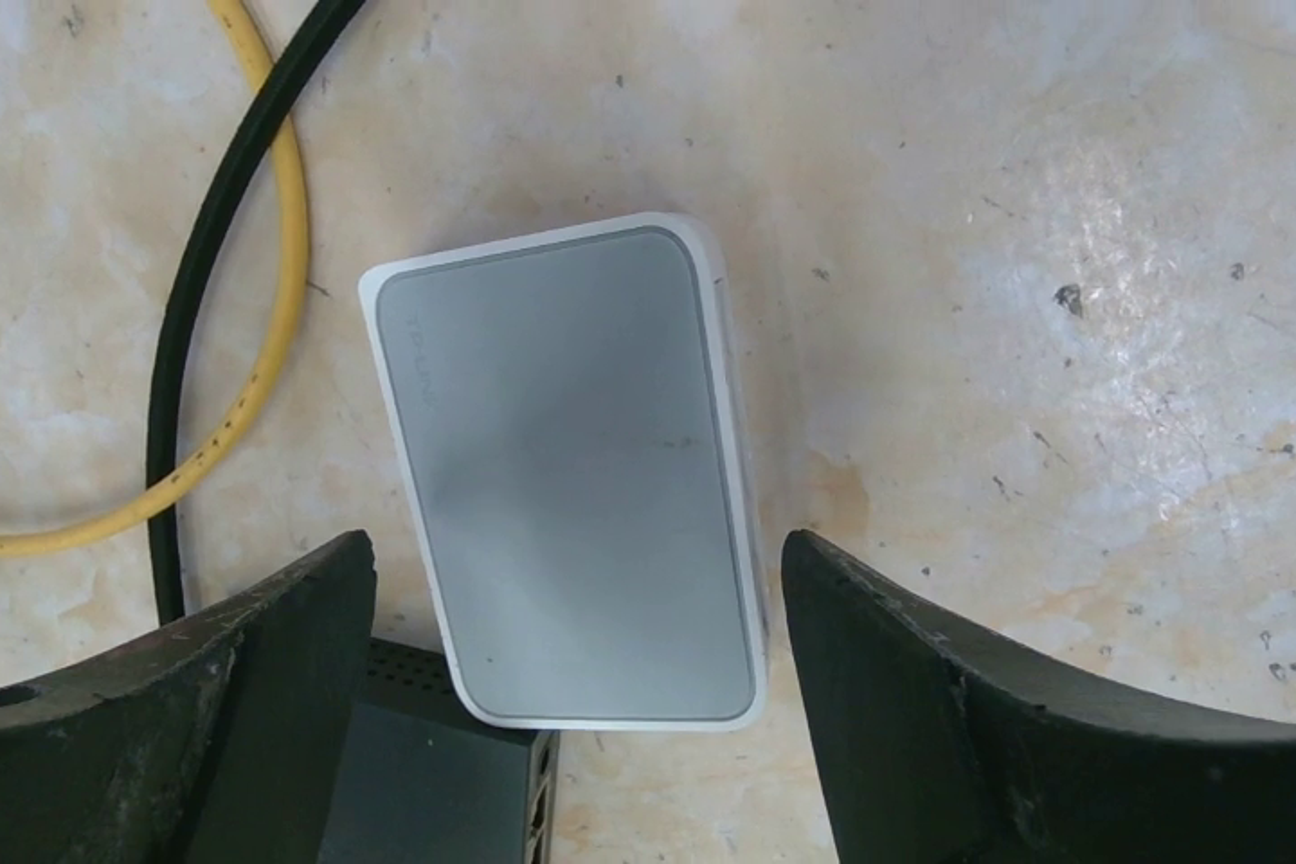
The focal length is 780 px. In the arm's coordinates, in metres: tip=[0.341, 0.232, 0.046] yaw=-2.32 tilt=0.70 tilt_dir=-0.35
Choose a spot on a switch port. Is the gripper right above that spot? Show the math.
Switch port: at (540, 814)
Going straight down, the gripper lands at: (580, 543)
Error right in the picture ≈ -0.016 m
Error up in the picture ≈ -0.079 m
Picture right, in the arm's axes = (cos(yaw), sin(yaw)) = (cos(-2.32), sin(-2.32)) = (-0.681, -0.732)
Picture up, in the arm's axes = (-sin(yaw), cos(yaw)) = (0.732, -0.681)
Move = error right × picture right + error up × picture up = -0.016 × (-0.681, -0.732) + (-0.079) × (0.732, -0.681) = (-0.047, 0.066) m
Target = tip + move = (0.341, 0.232) + (-0.047, 0.066) = (0.294, 0.298) m
Distance to move = √((-0.047)² + 0.066²) = 0.081 m
Lined up (within 0.02 m)? 0.081 ≥ 0.02, so no
